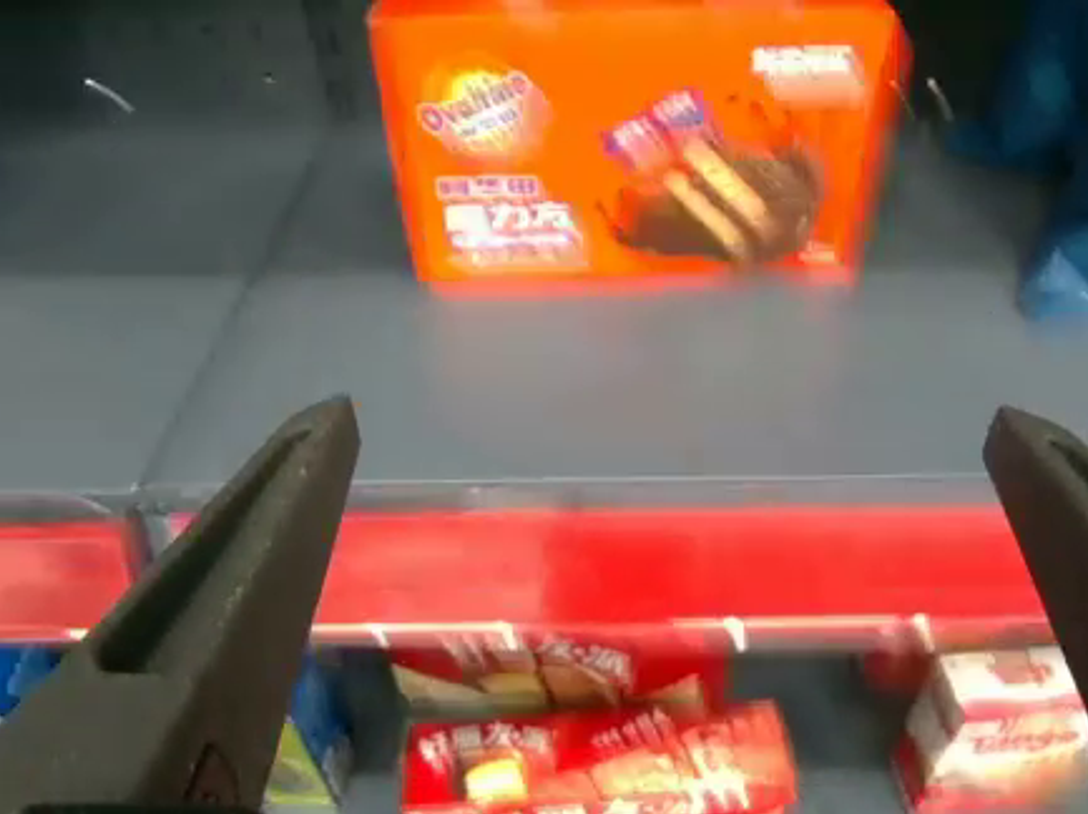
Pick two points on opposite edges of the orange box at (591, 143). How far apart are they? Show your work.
True size ~ 18.2 cm
Opposite edges: (390, 143), (885, 143)
Size in the image = 885 - 390 = 495 px
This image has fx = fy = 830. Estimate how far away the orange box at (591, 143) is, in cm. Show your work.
Distance from the camera = focal length * true size / size in the image = 830 * 18.2 / 495 = 30.5 cm
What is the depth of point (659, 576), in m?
0.26
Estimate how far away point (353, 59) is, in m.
0.44
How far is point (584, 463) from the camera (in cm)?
26.4
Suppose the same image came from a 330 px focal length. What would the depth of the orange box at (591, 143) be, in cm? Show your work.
Distance from the camera = focal length * true size / size in the image = 330 * 18.2 / 495 = 12.1 cm
